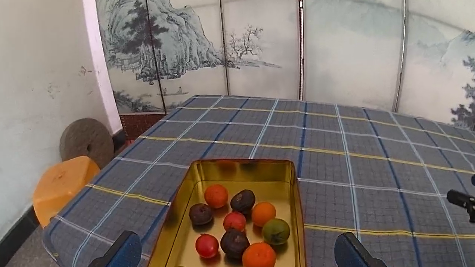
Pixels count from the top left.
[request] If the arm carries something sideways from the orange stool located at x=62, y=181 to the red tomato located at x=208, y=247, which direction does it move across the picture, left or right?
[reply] Right
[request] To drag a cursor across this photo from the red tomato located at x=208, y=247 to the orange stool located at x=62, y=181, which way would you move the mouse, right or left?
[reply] Left
